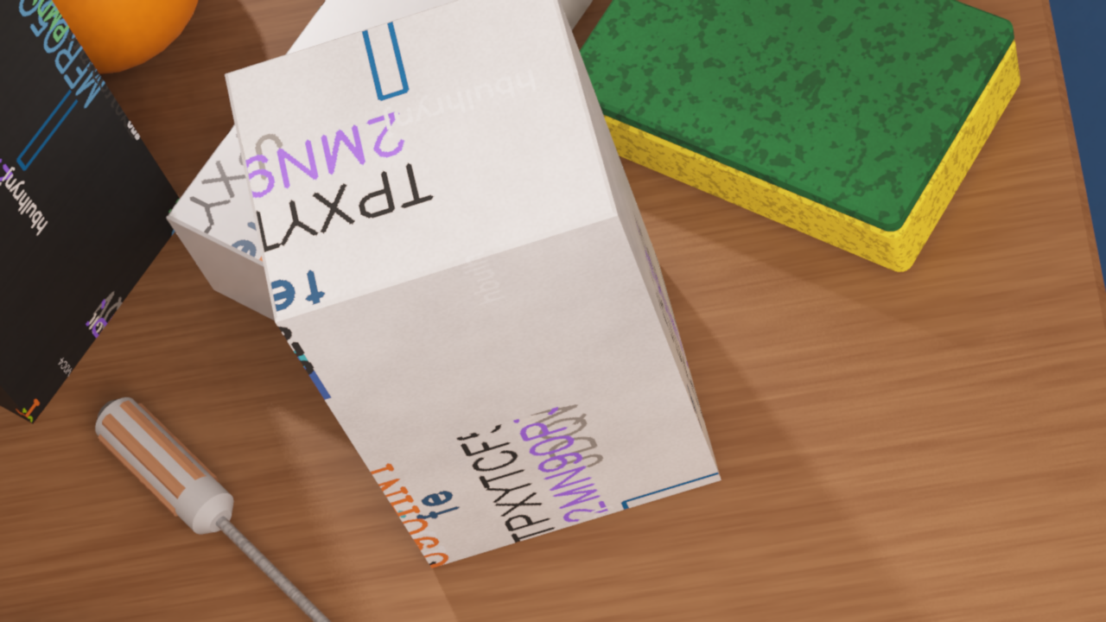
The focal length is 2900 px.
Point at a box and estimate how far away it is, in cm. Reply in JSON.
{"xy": [470, 273], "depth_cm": 59.6}
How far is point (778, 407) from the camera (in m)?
0.71
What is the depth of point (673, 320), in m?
0.71
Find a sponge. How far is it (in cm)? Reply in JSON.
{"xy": [809, 106], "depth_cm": 71.5}
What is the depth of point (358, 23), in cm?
74.0
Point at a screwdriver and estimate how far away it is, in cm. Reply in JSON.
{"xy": [181, 483], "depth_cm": 71.9}
